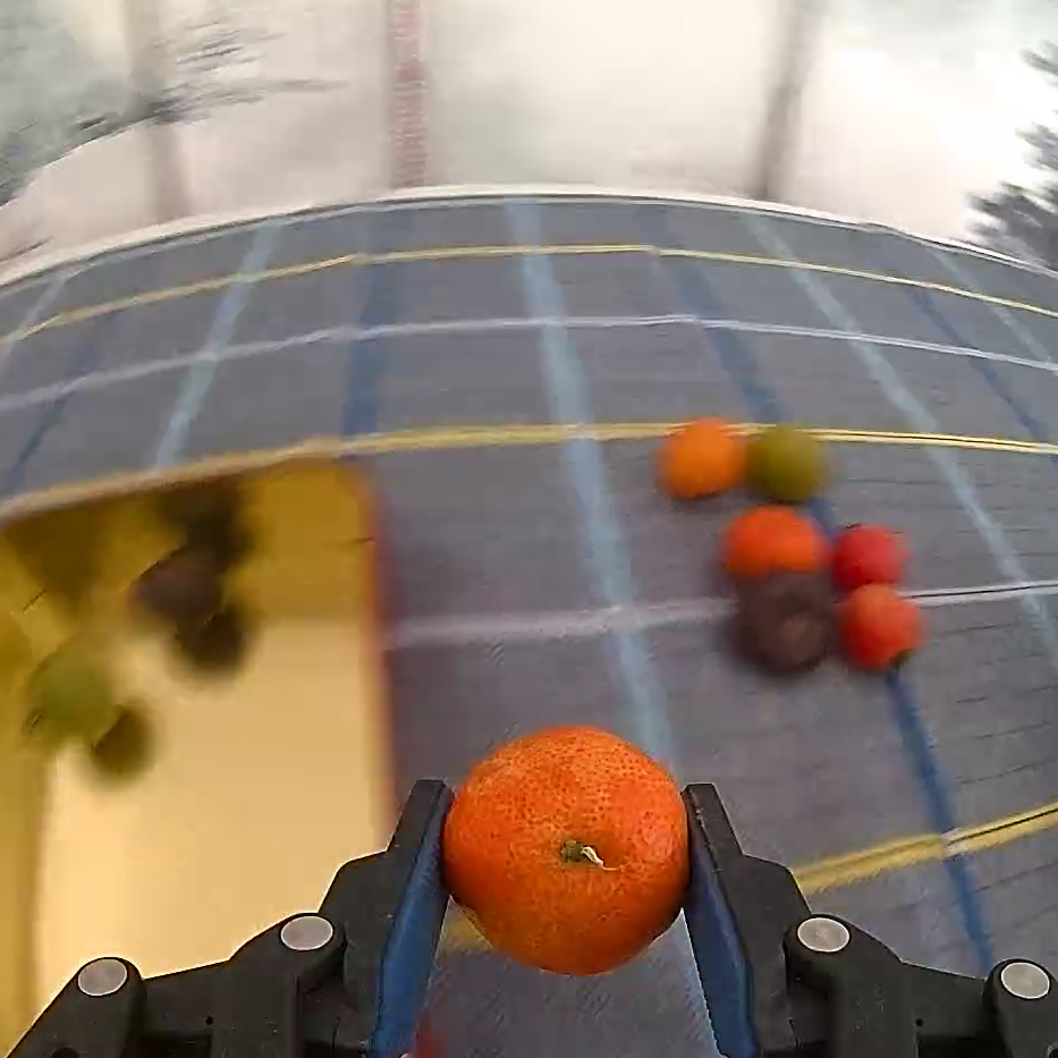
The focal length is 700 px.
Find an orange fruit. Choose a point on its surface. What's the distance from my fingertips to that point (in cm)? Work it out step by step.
Where the fingertips would meet: pixel (559, 803), depth: about 13.1 cm
Orange fruit: pixel (567, 846), depth: about 9.6 cm
Forward = object depth - fingertip depth = 9.6 - 13.1 = -3.5 cm
Right of the fingertips: about 0.1 cm
Down from the fingertips: about -0.3 cm
Total distance = sqrt(forward^2 + right^2 + down^2) = sqrt((-3.5)^2 + 0.1^2 + (-0.3)^2) = 3.5 cm
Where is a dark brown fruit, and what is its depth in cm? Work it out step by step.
Location: (781, 611)
Edges: (784, 573), (784, 674)
Size in pixels = 674 - 573 = 101 px
Physical size: about 3.6 cm
Depth = focal length * physical size / size in pixels = 700 * 3.6 / 101 = 25.0 cm
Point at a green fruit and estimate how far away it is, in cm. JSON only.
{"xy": [787, 467], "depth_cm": 28.4}
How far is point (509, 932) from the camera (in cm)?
9.8
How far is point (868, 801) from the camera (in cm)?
22.0
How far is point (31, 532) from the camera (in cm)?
21.7
